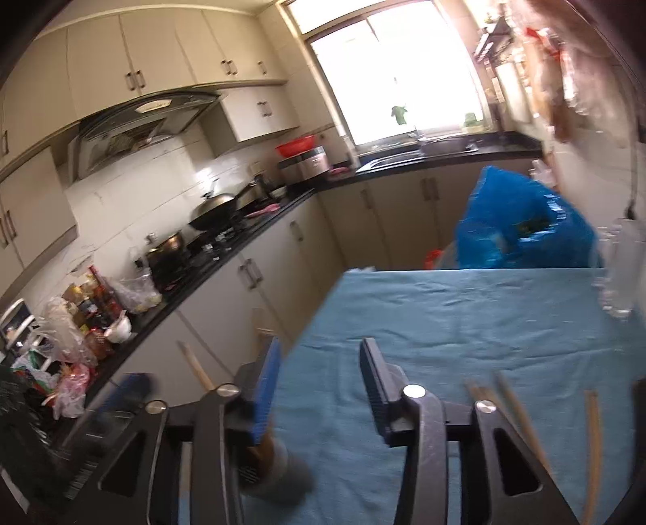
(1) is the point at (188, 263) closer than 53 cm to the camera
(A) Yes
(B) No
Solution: B
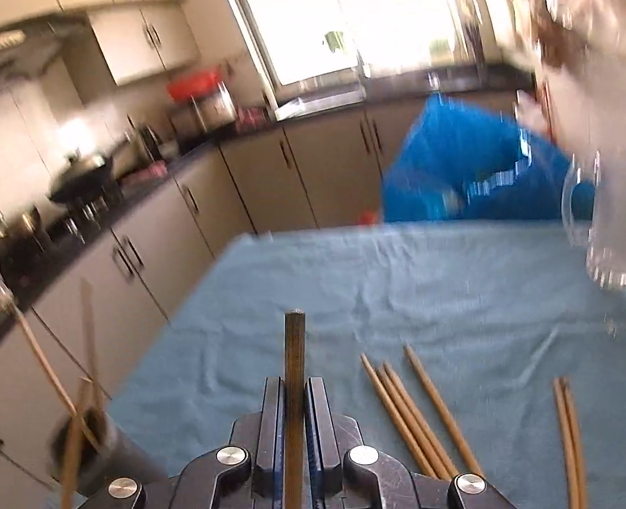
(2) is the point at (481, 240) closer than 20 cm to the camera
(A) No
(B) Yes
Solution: A
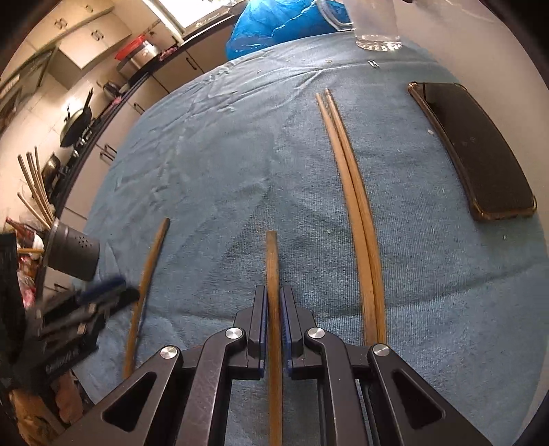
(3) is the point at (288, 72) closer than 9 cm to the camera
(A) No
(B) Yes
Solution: A
